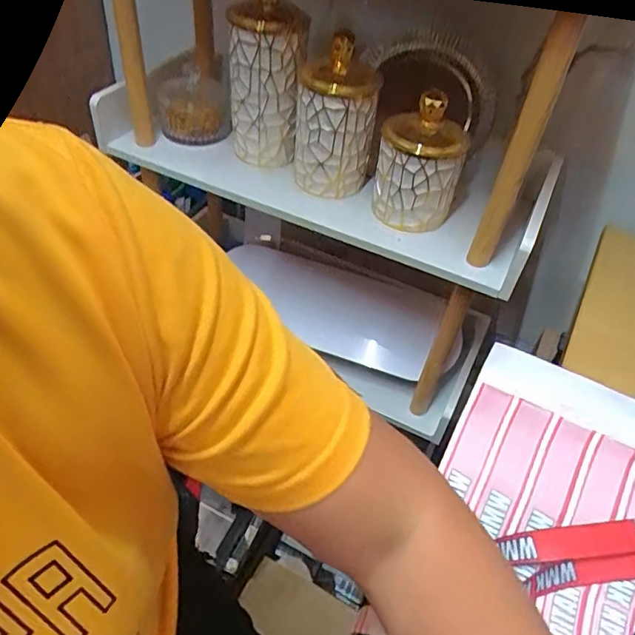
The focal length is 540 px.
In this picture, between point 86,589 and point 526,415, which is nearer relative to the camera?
point 86,589

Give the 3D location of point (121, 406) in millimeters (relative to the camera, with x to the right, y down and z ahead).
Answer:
(-75, 34, 207)

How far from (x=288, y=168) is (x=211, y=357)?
60.2 centimetres

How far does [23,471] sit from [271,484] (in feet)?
0.349

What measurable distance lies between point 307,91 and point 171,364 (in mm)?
575

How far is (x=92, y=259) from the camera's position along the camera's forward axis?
19.4cm

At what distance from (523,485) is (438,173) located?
0.397 meters

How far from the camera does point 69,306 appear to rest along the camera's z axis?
19.0 centimetres

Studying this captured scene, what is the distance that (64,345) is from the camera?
0.628ft

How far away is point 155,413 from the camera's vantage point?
0.219m

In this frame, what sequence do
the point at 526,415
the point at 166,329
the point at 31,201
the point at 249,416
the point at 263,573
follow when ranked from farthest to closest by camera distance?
1. the point at 263,573
2. the point at 526,415
3. the point at 249,416
4. the point at 166,329
5. the point at 31,201

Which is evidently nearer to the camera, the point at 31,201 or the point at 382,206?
the point at 31,201

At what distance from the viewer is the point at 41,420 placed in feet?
0.631

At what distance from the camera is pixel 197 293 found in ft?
0.722

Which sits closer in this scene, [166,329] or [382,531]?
[166,329]

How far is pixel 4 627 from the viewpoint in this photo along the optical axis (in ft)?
0.657

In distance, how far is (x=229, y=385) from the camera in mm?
234

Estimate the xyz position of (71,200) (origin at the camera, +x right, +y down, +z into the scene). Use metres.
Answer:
(-0.088, -0.042, 0.193)

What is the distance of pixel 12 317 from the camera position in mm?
183

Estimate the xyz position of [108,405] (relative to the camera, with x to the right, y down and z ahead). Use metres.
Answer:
(-0.079, 0.033, 0.204)

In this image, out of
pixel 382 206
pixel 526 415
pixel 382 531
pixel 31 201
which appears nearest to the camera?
pixel 31 201

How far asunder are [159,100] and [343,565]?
751 millimetres

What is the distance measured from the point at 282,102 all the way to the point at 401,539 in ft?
2.120
